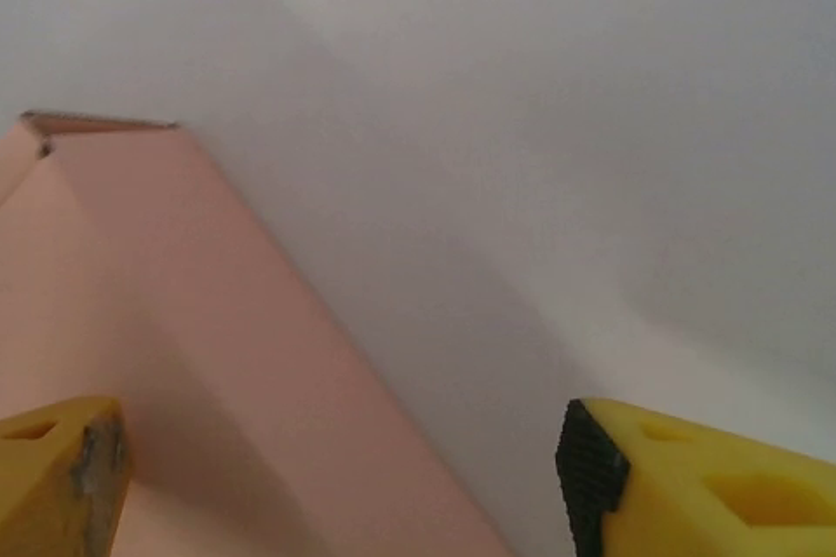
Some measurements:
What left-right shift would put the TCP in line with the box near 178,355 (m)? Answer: left by 0.023 m
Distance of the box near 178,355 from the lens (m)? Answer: 0.093 m
